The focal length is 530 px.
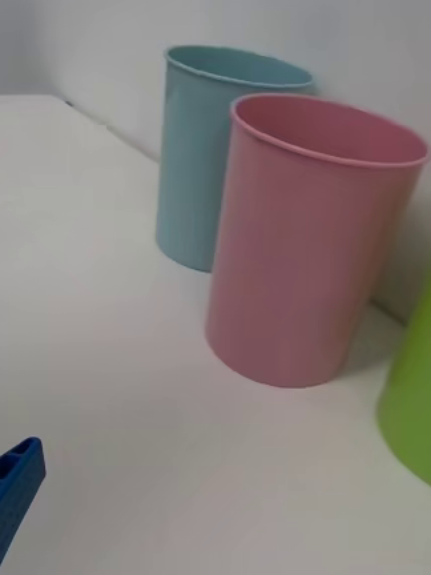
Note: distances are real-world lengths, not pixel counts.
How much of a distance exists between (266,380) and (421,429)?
14.0cm

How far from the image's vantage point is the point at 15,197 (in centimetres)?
70.6

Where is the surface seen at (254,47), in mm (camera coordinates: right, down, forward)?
(49, -300, 655)

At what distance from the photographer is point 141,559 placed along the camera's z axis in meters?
0.331

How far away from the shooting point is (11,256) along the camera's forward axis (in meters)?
0.591

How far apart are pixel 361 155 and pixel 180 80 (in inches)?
7.59

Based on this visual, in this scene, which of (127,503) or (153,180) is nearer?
(127,503)

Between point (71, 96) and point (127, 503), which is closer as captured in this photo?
point (127, 503)

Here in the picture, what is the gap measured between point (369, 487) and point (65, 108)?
909 mm

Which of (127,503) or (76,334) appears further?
(76,334)

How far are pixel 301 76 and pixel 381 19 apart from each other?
0.108 metres

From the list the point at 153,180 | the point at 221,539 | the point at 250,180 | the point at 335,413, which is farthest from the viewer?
the point at 153,180

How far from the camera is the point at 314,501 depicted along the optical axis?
1.255 feet

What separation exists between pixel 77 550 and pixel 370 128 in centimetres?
41.8

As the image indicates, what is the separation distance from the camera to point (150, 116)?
2.824 ft

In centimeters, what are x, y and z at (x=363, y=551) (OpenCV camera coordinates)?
(10.3, 18.4, 35.4)

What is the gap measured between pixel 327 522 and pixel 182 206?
1.181 feet

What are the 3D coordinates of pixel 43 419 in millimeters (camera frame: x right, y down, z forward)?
(-135, 104, 413)

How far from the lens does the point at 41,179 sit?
0.762 meters

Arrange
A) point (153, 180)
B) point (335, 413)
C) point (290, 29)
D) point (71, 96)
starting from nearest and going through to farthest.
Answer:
point (335, 413), point (290, 29), point (153, 180), point (71, 96)

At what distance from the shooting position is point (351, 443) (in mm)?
434

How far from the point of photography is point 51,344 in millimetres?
485

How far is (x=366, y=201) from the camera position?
0.374 metres
